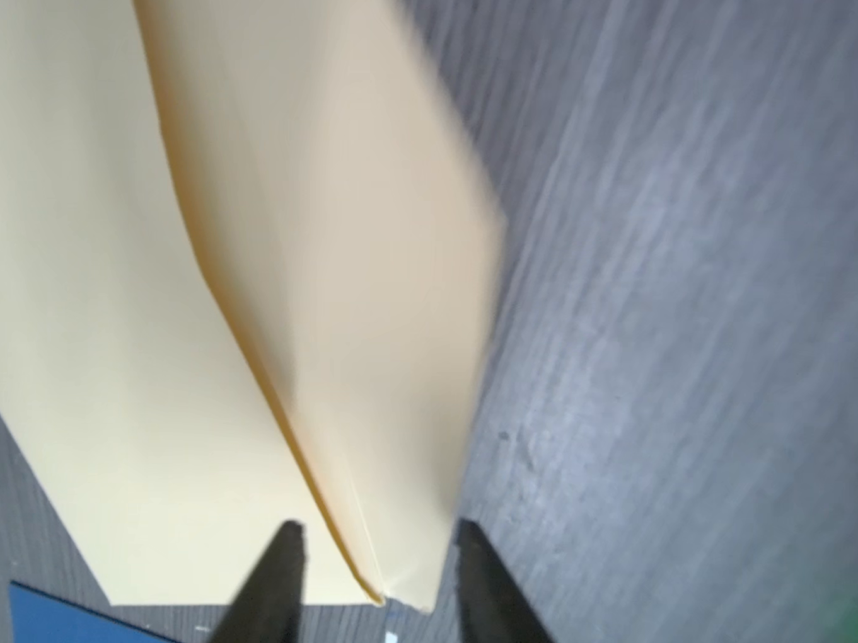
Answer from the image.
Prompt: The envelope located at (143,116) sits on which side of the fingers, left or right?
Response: left

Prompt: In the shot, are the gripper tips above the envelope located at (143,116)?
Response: no

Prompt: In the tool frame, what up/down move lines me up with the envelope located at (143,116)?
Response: up by 0.080 m

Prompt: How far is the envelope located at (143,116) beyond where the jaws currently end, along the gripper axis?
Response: ~0.040 m

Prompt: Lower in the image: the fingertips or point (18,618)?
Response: point (18,618)

